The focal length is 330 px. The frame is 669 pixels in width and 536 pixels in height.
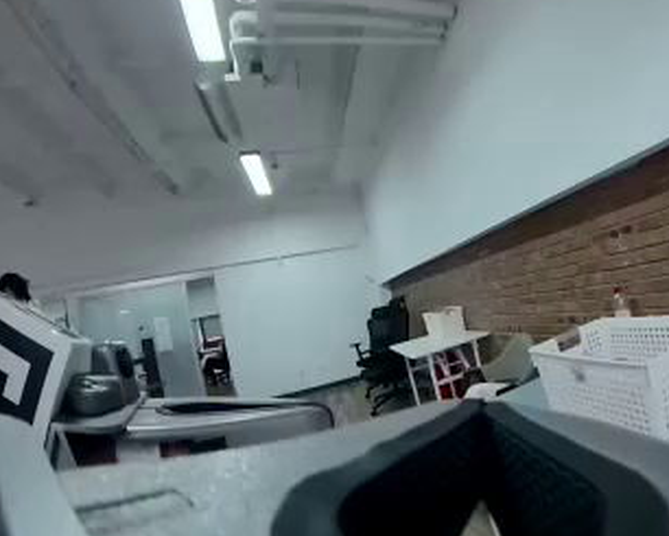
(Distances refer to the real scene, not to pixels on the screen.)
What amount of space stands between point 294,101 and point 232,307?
3.353m

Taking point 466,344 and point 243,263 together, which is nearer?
point 466,344

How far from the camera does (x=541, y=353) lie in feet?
2.017

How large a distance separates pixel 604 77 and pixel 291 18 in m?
1.694

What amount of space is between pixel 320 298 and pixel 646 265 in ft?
14.867

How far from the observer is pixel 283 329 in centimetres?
508.8

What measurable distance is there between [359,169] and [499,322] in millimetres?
3531

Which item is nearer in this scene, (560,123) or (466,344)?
(560,123)

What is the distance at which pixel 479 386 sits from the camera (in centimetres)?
156.1

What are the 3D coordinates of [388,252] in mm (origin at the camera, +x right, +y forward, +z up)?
(667, 4266, 194)

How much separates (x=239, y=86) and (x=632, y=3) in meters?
2.425

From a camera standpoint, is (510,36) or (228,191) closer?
(510,36)

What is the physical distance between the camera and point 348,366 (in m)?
4.942

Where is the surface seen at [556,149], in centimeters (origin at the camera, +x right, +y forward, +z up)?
(84.5, 105.0, 47.7)

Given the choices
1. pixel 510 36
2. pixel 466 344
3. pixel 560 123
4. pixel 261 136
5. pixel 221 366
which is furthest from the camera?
pixel 221 366

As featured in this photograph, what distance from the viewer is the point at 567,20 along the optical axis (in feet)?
2.701

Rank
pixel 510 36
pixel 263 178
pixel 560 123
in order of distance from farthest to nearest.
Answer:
1. pixel 263 178
2. pixel 510 36
3. pixel 560 123

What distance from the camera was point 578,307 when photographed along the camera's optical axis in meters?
1.234

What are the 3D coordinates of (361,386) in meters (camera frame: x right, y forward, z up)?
(0.315, 4.654, -1.645)

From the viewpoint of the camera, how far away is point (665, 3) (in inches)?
16.95

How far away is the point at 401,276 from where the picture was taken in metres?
4.077

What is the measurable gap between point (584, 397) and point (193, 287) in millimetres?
5550

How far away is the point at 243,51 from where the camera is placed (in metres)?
1.989
